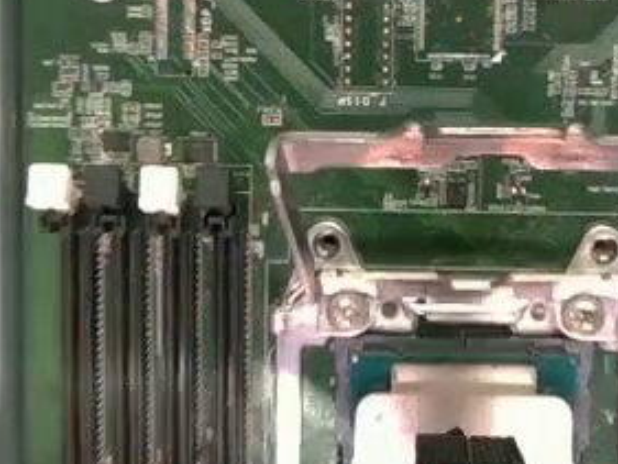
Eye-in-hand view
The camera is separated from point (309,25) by 0.175 m.
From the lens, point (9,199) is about 0.184 m away.
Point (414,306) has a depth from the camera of 0.175 m.
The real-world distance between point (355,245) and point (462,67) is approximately 0.042 m.
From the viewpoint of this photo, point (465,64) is 0.172 m away.
